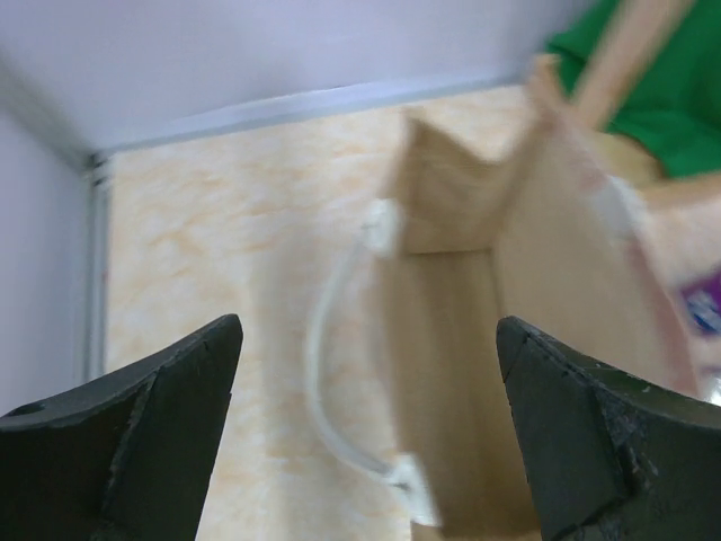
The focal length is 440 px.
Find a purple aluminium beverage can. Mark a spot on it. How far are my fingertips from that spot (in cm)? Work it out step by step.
Where the fingertips would meet: pixel (369, 328), depth ≈ 14.9 cm
Purple aluminium beverage can: pixel (702, 295), depth ≈ 42.7 cm
Forward = object depth - fingertip depth = 42.7 - 14.9 = 27.8 cm
Right of the fingertips ≈ 32.9 cm
Down from the fingertips ≈ 0.5 cm
Distance = √(forward² + right² + down²) = √(27.8² + 32.9² + 0.5²) = 43.1 cm
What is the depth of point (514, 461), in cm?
46.2
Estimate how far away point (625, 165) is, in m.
0.575
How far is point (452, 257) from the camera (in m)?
0.545
